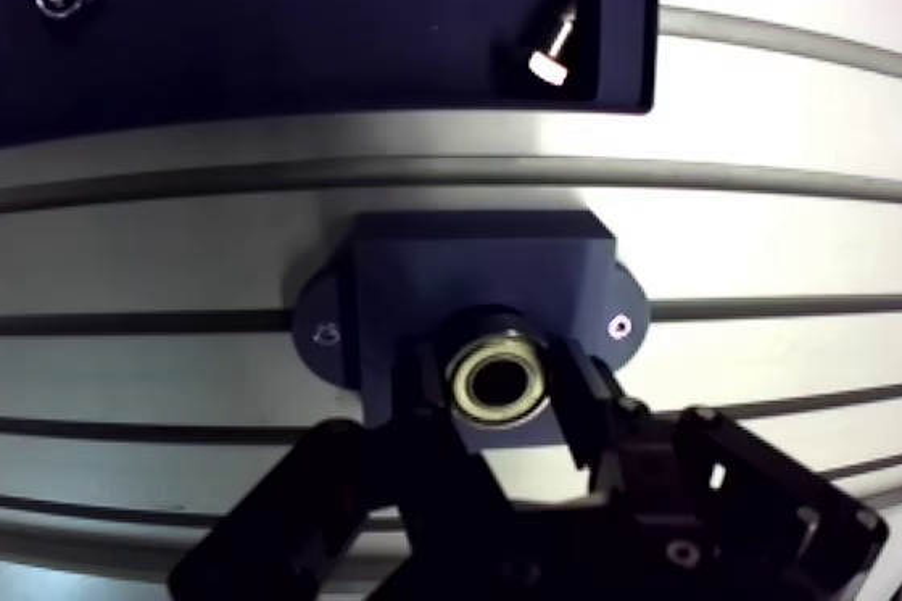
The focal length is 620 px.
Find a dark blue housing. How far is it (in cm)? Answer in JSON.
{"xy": [467, 277], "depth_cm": 17.3}
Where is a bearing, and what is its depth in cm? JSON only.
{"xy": [500, 382], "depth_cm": 17.8}
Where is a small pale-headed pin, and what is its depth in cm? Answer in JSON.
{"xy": [554, 47], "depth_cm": 14.8}
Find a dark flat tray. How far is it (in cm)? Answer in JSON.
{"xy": [276, 62], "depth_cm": 16.2}
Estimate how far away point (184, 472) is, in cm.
24.0
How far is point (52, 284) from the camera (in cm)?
20.0
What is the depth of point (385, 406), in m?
0.192
